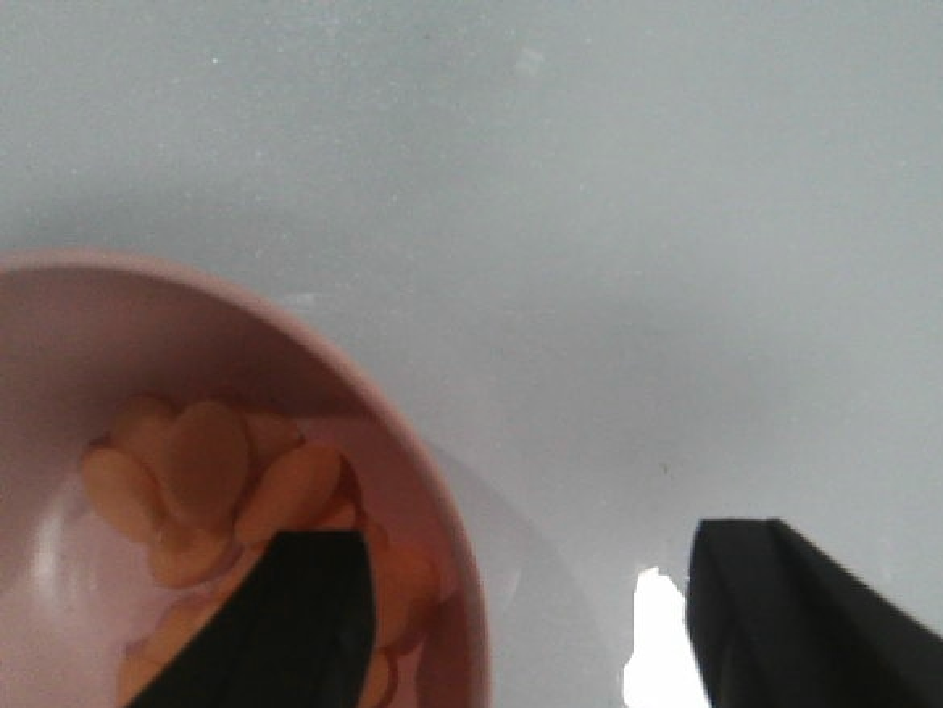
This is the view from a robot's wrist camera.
[request] Should the gripper go up or down in the onboard camera view so it's aimed squarely at the bowl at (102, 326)? Tell me briefly.
[reply] Up in the wrist-cam view.
[request] In the direction the fingers point, how far is the bowl ahead of the jaws? In centimetres, please. Tell me briefly.
[reply] Something like 4.2 centimeters.
[request] lateral offset of the bowl from the end effector's fingertips. In centimetres, please. Tell me briefly.
[reply] Roughly 7.8 centimeters to the left for the bowl.
